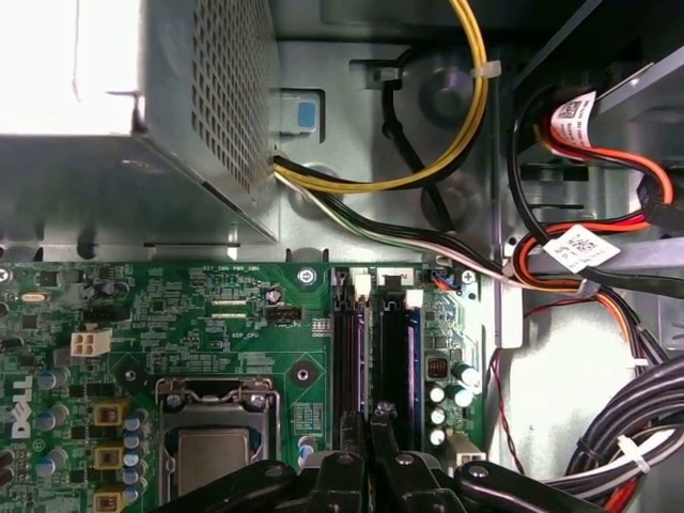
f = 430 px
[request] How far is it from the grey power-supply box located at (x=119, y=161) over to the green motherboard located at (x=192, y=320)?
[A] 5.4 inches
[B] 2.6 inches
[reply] [A] 5.4 inches
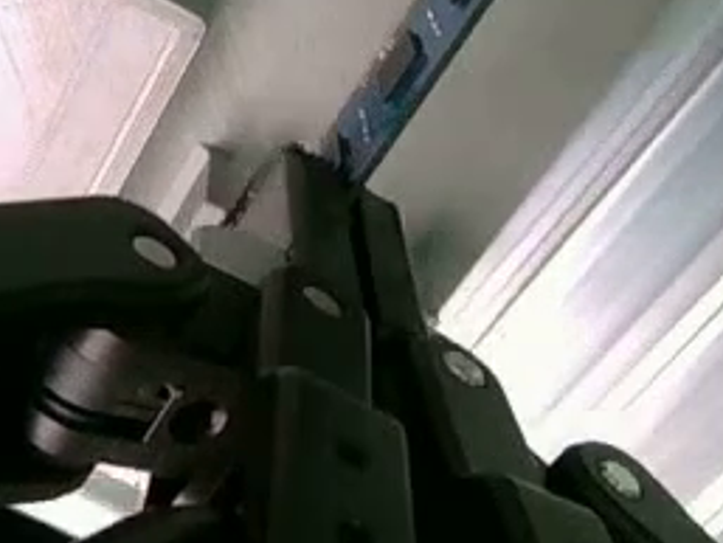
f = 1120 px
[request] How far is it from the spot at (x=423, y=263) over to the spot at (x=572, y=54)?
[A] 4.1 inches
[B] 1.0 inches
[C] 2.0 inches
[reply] [C] 2.0 inches
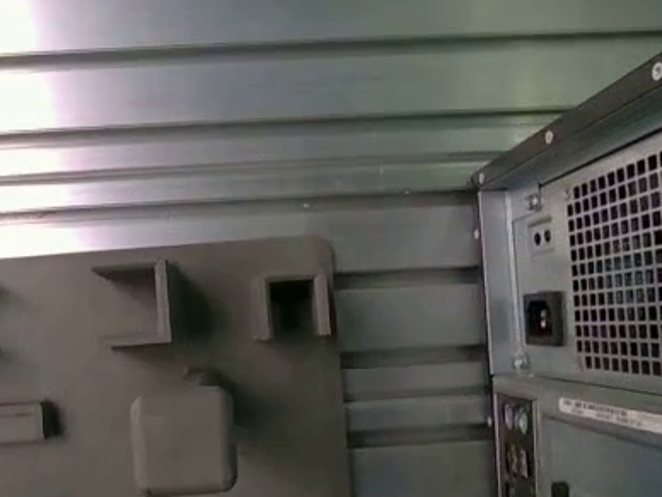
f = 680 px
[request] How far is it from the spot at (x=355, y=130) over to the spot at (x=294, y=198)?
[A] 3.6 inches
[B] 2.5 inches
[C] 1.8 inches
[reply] [C] 1.8 inches
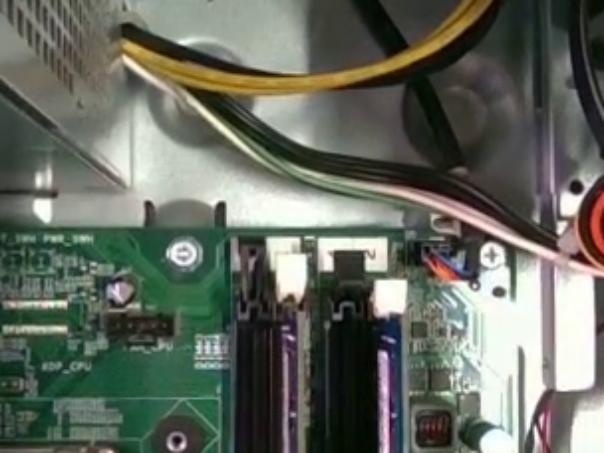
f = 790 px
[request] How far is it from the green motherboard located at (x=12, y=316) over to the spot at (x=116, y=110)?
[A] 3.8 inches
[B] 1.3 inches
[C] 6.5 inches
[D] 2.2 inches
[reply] [D] 2.2 inches
